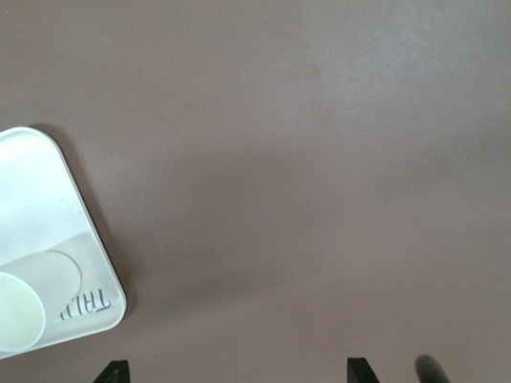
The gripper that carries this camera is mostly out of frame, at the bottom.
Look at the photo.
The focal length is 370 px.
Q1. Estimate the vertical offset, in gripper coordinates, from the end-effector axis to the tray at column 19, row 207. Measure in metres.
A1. Go 0.059 metres up.

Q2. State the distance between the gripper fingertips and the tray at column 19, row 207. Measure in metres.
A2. Approximately 0.324 metres.

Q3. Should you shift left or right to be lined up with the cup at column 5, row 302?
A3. I'd say left.

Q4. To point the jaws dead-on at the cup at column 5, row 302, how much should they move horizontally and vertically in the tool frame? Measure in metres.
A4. Go 0.235 metres left and 0.032 metres down.

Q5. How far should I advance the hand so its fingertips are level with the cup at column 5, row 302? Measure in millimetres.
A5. Approx. 188 millimetres.

